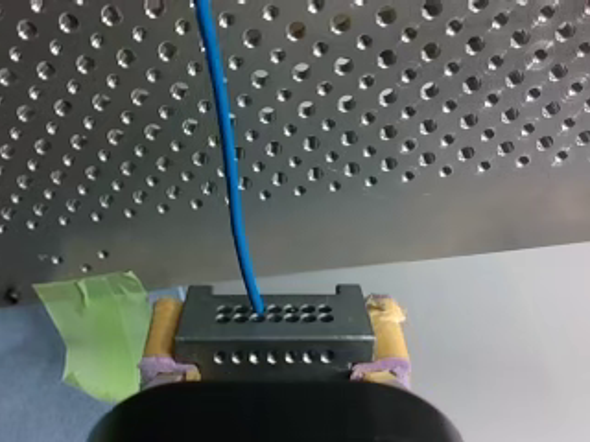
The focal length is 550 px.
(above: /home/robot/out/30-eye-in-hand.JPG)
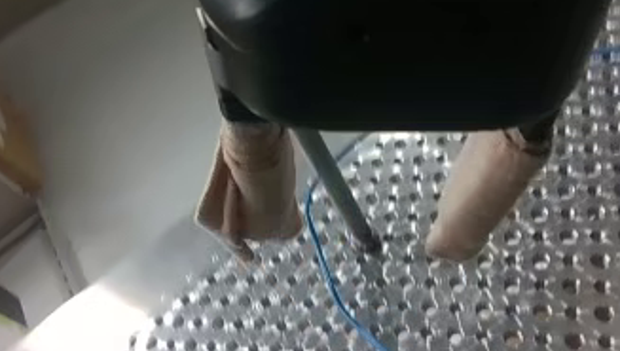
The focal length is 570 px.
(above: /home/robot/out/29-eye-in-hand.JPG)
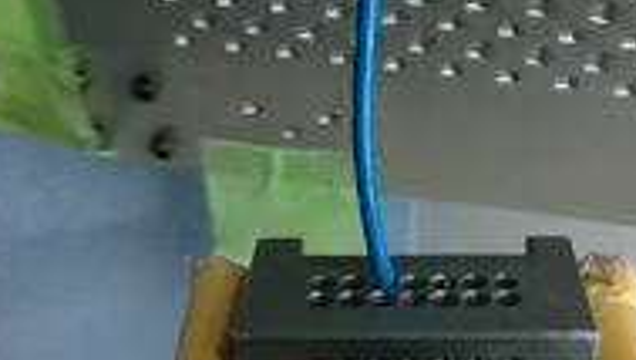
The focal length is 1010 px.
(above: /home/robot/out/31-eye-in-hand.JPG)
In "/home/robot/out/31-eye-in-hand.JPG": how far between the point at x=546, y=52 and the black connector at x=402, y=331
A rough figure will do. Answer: Best guess: 24 cm.
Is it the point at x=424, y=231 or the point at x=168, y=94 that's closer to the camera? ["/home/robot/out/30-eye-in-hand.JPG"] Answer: That's the point at x=168, y=94.
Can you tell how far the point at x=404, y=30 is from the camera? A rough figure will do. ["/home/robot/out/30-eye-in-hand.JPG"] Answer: It's about 26 cm away.
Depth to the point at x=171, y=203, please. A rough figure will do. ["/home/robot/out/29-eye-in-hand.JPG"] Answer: The camera is 141 cm from the point at x=171, y=203.
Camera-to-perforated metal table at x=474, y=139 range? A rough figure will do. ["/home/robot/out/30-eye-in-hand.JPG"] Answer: It's about 29 cm away.
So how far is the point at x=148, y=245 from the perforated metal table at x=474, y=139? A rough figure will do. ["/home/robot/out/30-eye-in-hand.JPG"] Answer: Looks like 20 cm.
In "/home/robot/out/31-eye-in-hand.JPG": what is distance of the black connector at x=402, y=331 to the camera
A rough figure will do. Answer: That's 11 cm.
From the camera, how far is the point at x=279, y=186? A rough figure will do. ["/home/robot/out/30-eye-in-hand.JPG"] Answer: It's 31 cm away.
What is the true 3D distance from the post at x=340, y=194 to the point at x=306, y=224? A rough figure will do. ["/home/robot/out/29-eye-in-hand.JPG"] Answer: Around 7 cm.
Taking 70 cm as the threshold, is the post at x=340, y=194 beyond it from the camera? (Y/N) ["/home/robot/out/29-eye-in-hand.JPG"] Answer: N
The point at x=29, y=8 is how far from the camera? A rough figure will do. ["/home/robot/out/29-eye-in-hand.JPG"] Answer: Roughly 221 cm from the viewpoint.
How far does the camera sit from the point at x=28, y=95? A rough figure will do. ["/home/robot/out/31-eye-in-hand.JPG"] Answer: I'd say 42 cm.
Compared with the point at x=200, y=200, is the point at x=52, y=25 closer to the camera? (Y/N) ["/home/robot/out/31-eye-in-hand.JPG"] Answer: Y
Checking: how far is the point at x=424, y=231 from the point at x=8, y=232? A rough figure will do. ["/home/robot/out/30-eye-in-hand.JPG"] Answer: It comes to 25 cm.
